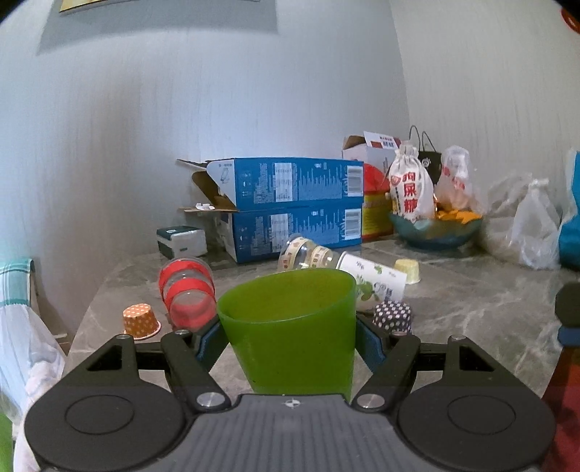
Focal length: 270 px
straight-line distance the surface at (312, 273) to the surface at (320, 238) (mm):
415
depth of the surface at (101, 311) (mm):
318
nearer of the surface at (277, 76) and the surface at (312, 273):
surface at (312, 273)
